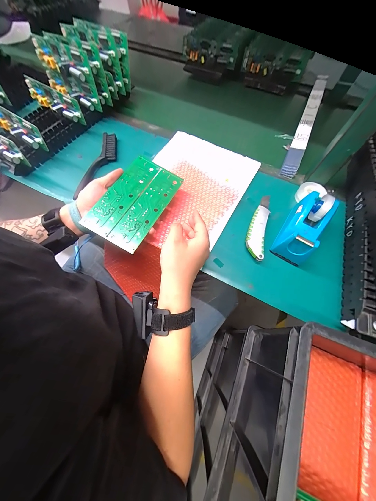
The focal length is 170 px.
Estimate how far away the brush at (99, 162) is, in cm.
44.6
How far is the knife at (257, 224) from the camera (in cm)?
37.2
